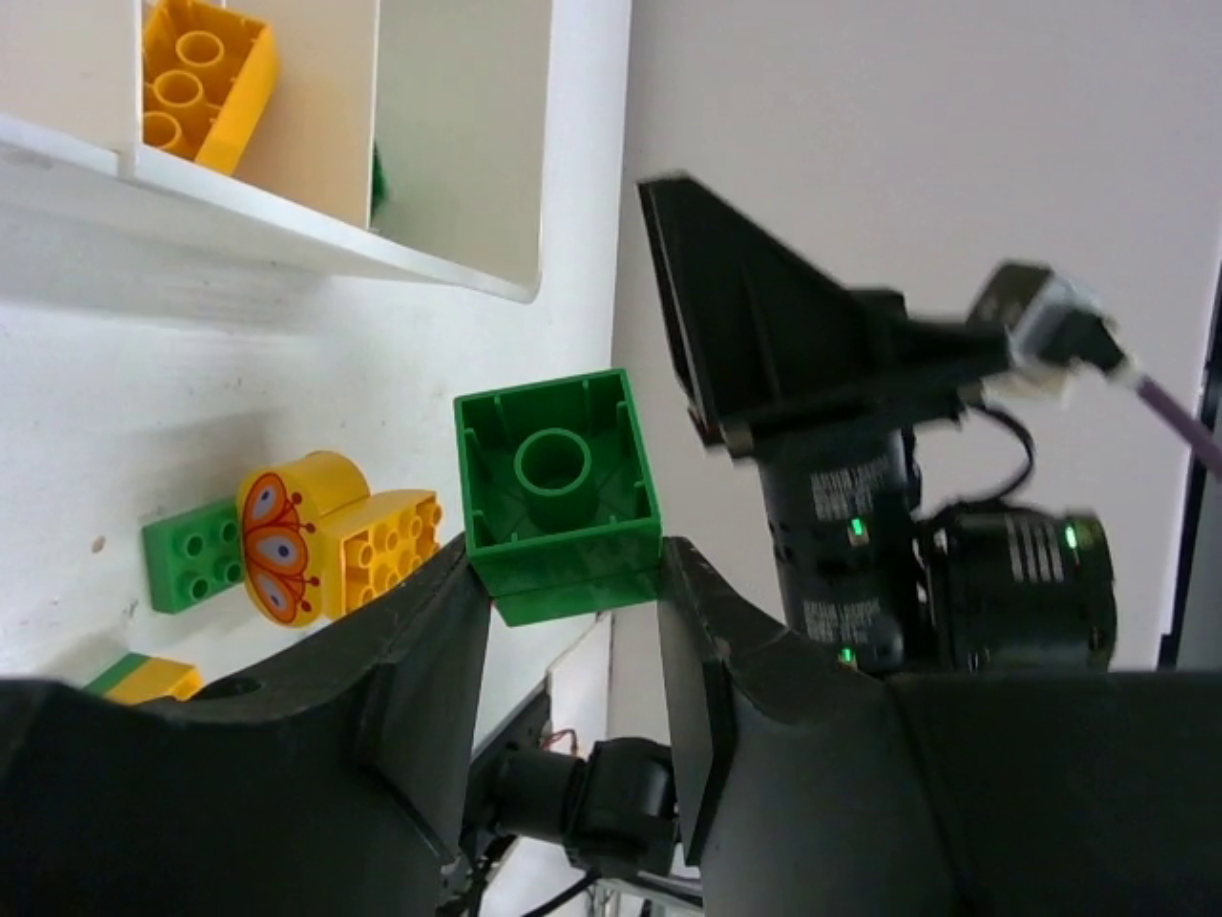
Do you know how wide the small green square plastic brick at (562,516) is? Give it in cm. Somewhere near 3 cm.
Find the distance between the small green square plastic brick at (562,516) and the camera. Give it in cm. It's roughly 13 cm from the lens.
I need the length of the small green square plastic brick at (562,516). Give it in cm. Looks like 5 cm.
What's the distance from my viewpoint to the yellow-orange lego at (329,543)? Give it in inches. Around 10 in.
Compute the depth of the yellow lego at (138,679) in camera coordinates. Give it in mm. Depth: 237 mm.
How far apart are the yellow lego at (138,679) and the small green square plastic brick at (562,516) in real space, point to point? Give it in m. It comes to 0.19 m.
